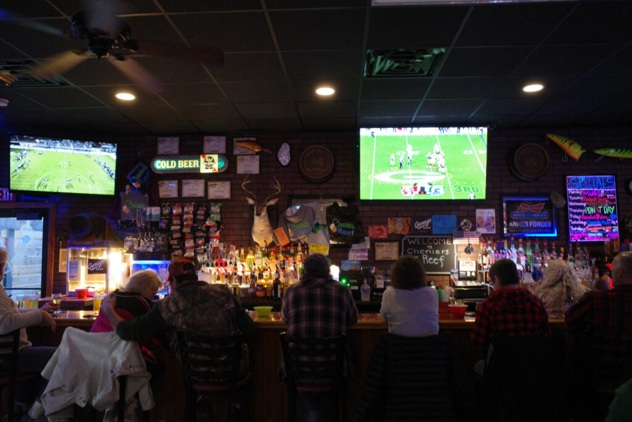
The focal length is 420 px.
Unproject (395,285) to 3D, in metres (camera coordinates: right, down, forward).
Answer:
(0.57, 0.53, 3.02)

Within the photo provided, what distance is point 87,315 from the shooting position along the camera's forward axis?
402 cm

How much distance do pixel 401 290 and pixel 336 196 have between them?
333 centimetres

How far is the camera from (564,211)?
6.14 meters

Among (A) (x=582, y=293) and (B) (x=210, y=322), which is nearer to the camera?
(B) (x=210, y=322)

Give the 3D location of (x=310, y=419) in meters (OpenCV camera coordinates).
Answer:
(-0.04, 1.53, 3.10)

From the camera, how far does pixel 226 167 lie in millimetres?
6301

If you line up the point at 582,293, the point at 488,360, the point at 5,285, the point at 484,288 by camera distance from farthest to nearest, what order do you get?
1. the point at 5,285
2. the point at 484,288
3. the point at 582,293
4. the point at 488,360

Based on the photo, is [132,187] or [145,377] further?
[132,187]

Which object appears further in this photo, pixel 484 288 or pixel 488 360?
pixel 484 288

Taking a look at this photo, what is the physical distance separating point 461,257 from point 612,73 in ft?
9.46

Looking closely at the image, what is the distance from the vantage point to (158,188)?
638 cm

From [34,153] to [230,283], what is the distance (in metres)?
3.16

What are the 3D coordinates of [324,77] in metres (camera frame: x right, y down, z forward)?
(0.08, -1.35, 4.29)

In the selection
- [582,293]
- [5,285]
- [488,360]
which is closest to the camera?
[488,360]

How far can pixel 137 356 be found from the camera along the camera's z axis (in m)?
2.97

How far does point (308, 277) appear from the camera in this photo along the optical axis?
319 cm

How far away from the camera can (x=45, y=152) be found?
18.9ft

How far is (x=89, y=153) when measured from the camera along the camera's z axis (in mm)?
6023

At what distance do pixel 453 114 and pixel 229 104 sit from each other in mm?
2901

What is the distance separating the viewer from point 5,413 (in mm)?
3590

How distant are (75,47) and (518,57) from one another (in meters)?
3.96

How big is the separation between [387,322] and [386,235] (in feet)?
9.80
